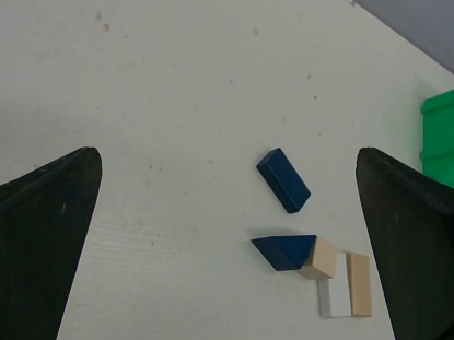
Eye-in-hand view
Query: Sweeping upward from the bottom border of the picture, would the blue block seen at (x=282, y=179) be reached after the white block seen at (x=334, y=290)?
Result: Yes
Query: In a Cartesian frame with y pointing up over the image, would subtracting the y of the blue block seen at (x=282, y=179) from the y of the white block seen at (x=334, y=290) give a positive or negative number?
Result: Negative
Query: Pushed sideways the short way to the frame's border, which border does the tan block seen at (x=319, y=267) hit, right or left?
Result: Right
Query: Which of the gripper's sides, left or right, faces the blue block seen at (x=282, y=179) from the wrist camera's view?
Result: Right
